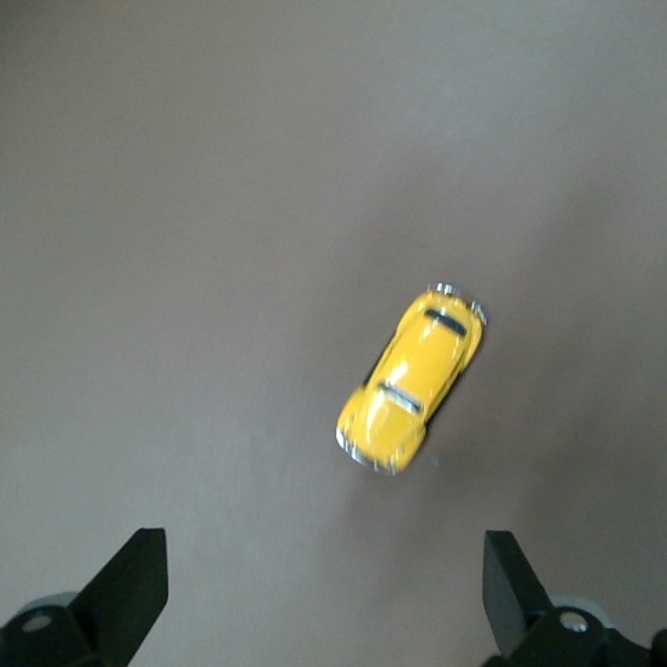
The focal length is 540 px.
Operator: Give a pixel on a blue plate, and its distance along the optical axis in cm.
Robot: Blue plate not found
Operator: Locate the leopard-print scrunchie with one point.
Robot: Can't see any leopard-print scrunchie
